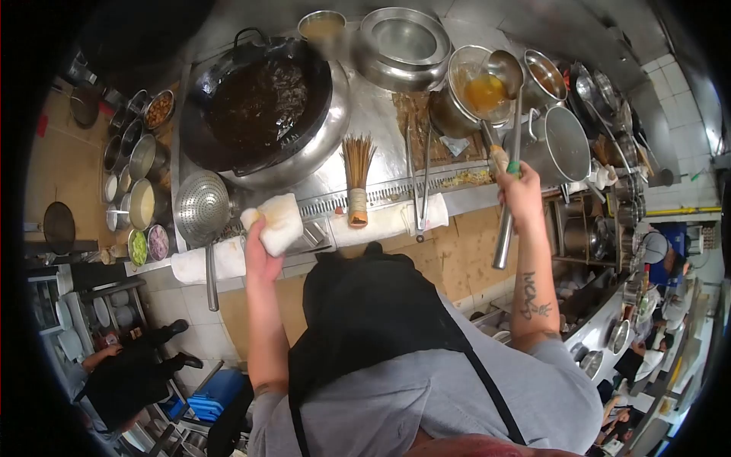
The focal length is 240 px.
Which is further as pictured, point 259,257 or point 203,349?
point 203,349

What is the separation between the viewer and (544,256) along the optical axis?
31.6 cm

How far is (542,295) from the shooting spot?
0.313m

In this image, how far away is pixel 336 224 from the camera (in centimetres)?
63.1

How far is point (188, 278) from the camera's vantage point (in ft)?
1.725

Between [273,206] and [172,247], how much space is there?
1.537 ft

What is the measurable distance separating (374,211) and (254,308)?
411mm

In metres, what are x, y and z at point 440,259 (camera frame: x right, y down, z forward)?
(0.366, 0.216, 1.447)

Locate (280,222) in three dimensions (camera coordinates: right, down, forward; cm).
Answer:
(-19.2, -0.6, 41.4)

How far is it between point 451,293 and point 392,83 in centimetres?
128.7

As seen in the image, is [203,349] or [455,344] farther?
[203,349]

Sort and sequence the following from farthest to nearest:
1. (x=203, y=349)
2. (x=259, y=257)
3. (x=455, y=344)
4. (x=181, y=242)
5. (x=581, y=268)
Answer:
(x=581, y=268)
(x=203, y=349)
(x=181, y=242)
(x=259, y=257)
(x=455, y=344)

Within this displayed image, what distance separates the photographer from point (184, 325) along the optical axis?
3.467 feet

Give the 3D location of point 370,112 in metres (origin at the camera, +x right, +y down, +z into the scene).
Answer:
(-0.040, -0.377, 0.721)

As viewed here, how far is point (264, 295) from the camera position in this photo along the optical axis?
14.91 inches

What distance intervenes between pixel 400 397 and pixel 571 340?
1.044 metres

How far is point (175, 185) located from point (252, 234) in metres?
0.514

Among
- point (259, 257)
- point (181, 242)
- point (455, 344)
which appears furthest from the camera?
point (181, 242)

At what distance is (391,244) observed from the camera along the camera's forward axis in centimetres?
139.4

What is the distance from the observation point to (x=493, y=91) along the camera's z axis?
0.561 m

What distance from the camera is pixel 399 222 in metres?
0.669

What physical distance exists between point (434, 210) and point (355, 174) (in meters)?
0.251

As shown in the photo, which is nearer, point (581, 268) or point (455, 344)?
point (455, 344)
